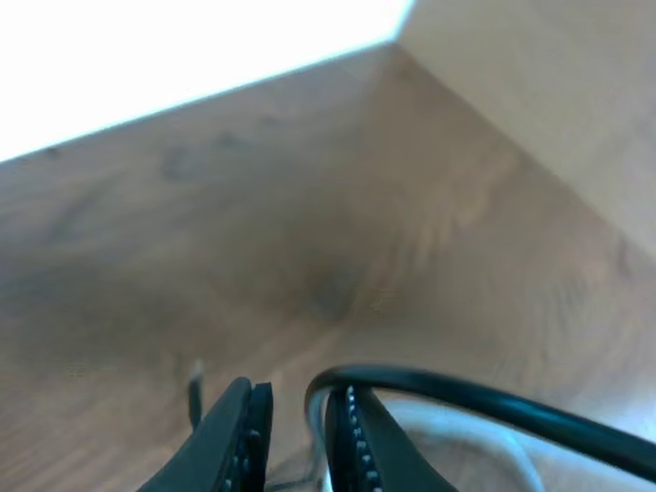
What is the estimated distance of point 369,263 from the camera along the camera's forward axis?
1.702 feet

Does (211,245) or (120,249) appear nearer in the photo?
(120,249)

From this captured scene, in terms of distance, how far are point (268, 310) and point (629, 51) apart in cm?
63.3

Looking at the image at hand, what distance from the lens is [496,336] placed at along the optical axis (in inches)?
20.72

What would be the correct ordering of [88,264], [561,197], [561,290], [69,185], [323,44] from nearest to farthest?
[88,264] < [69,185] < [561,290] < [323,44] < [561,197]

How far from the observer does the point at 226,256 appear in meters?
0.452

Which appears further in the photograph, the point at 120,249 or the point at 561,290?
the point at 561,290

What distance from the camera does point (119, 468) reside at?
316 millimetres

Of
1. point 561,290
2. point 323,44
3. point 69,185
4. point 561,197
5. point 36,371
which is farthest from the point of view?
point 561,197

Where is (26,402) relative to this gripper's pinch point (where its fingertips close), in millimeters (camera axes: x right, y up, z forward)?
(-219, -84, 221)

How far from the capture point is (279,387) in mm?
397

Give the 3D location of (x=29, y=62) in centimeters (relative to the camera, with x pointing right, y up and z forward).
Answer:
(-26.1, 16.1, 36.7)

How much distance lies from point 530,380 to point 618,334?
0.192 m

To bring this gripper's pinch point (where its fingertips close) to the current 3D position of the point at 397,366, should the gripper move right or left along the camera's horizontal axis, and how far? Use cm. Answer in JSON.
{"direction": "right", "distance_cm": 7.6}

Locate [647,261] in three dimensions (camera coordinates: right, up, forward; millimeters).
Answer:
(507, -25, 737)

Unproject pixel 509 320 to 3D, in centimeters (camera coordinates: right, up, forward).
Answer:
(21.7, -9.0, 55.0)

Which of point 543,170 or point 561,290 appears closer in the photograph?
point 561,290

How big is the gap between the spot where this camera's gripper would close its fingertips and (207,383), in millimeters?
307

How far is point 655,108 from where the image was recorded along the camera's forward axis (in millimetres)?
664

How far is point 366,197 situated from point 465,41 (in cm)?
40.7

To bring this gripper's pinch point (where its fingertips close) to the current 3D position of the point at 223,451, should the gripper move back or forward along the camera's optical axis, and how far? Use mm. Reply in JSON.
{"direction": "back", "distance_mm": 30}

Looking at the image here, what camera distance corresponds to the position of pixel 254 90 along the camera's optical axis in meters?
0.624

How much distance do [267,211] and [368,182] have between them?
16.1 cm

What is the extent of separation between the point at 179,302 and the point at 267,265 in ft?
0.328

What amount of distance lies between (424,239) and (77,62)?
1.417 ft

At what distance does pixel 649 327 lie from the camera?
642 mm

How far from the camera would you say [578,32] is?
684mm
